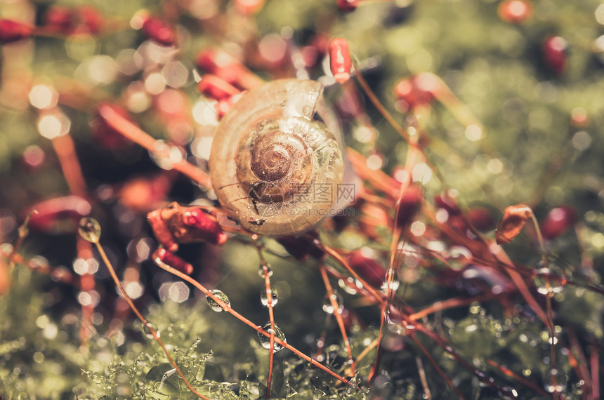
the dried red seed pod at (184, 226) distance to camera ... 2.8 cm
the snail shell at (277, 159) distance to camera ... 2.5 cm
the brown plant stem at (251, 323) depth value ... 2.8 cm
the snail shell at (277, 159) ↔ the dried red seed pod at (184, 226) distance ... 0.6 cm
distance camera to the spot at (553, 273) ... 3.0 cm
the spot at (520, 172) range from camera ... 3.7 cm
